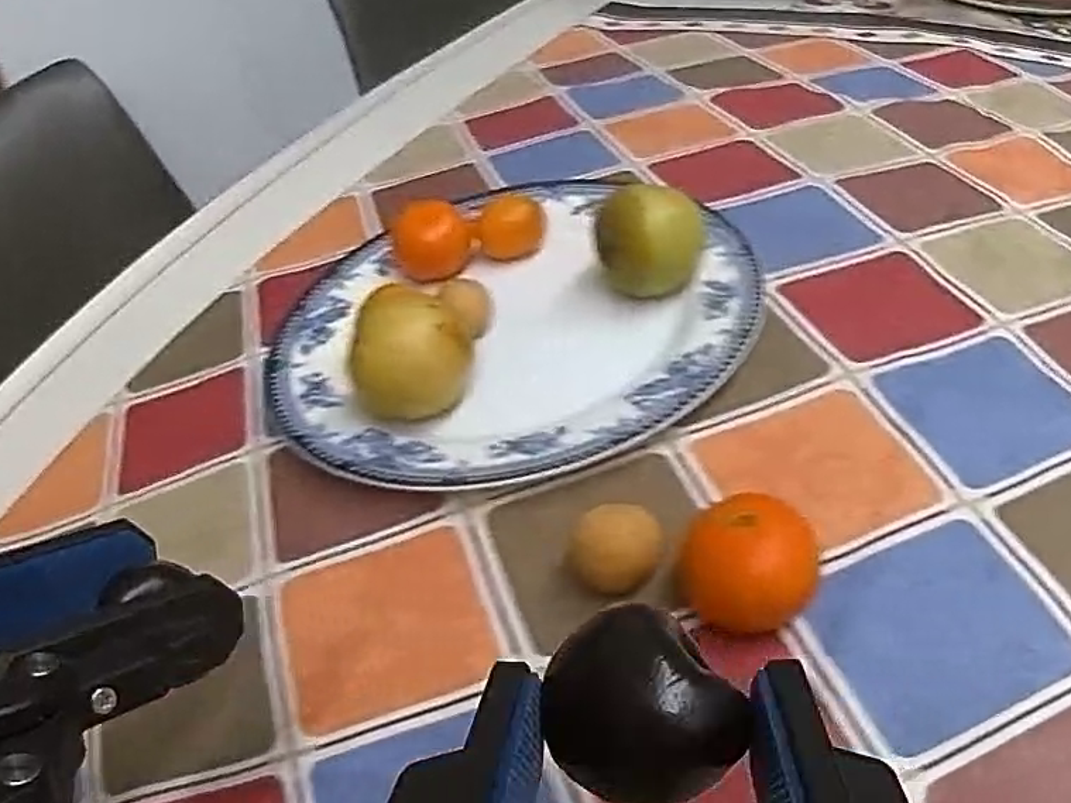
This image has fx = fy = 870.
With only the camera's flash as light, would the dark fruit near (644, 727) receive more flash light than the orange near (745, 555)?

yes

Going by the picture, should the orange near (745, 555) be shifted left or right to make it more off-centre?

right

